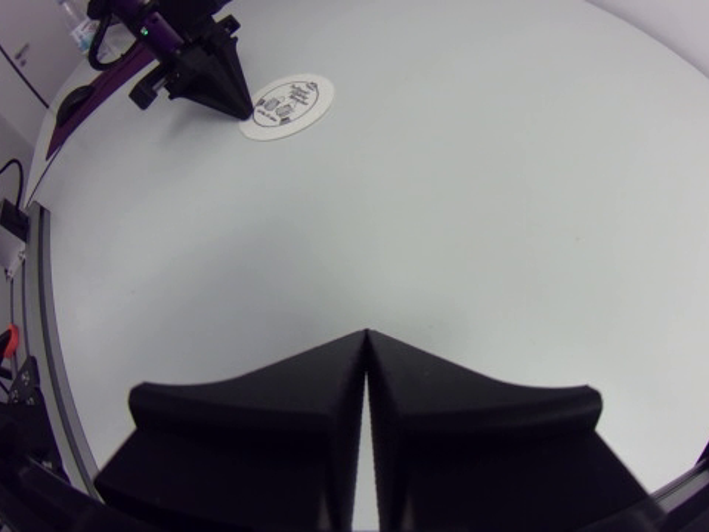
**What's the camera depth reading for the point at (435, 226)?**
8.6 in

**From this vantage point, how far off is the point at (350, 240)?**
8.9 in

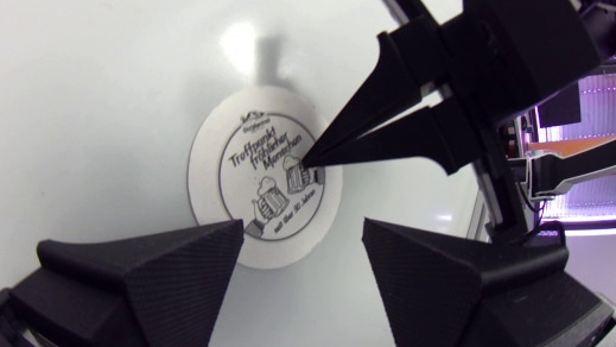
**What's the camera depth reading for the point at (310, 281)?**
6.5 in

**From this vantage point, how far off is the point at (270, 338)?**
5.7 in

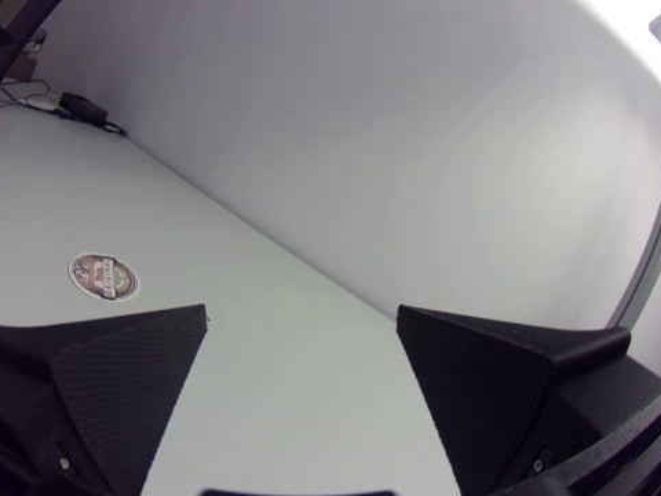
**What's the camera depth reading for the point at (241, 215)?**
34.3 in

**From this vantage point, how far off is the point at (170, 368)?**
3.2 in

